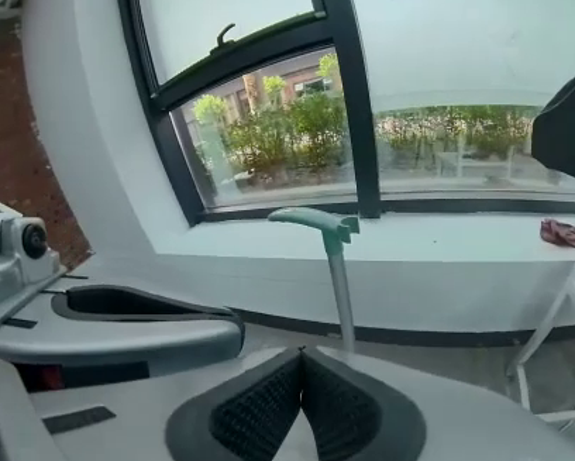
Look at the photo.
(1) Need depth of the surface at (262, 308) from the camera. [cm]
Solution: Approx. 88.1 cm
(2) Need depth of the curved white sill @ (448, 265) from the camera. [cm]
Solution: Approx. 47.4 cm
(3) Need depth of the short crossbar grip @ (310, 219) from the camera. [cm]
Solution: Approx. 22.9 cm
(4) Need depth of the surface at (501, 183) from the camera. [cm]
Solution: Approx. 59.1 cm
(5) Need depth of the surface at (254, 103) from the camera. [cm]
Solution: Approx. 84.3 cm
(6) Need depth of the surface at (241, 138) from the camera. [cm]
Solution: Approx. 95.5 cm
